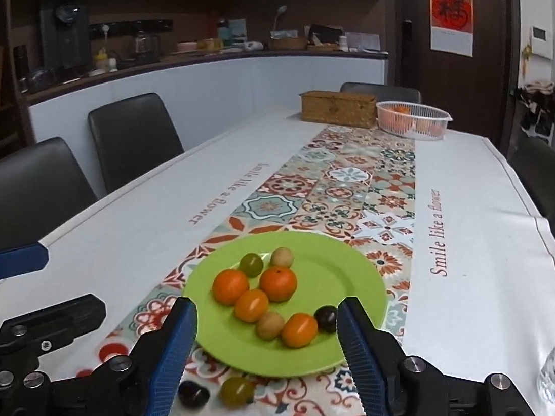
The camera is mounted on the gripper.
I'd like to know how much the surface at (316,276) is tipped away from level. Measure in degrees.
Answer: 5
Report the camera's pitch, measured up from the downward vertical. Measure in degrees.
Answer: 61
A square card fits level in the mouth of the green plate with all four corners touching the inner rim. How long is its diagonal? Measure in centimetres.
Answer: 19.4
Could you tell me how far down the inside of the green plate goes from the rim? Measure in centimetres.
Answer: 1.6
